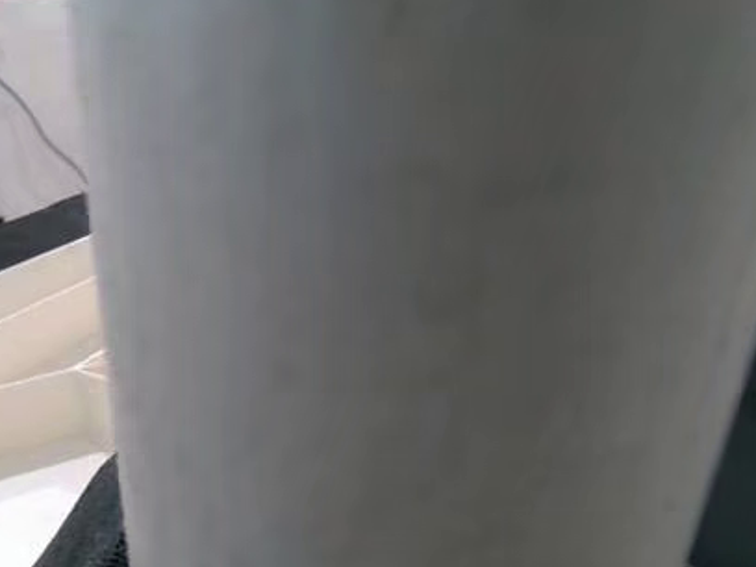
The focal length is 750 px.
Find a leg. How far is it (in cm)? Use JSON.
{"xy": [453, 345], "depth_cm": 4.4}
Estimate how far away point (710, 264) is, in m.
0.045
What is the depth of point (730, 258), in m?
0.045
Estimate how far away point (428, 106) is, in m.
0.039
